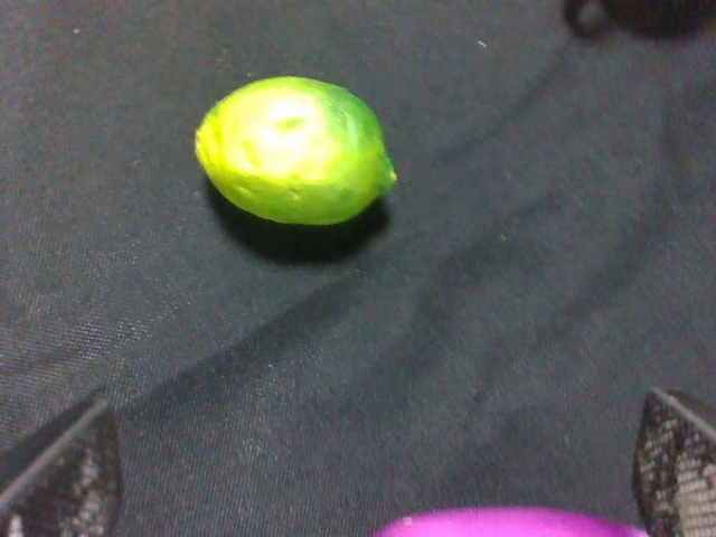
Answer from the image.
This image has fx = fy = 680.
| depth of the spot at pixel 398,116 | 35 centimeters |
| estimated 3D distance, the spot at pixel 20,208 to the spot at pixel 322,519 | 20 centimeters |
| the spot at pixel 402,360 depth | 34 centimeters |
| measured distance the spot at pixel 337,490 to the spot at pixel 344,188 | 14 centimeters |
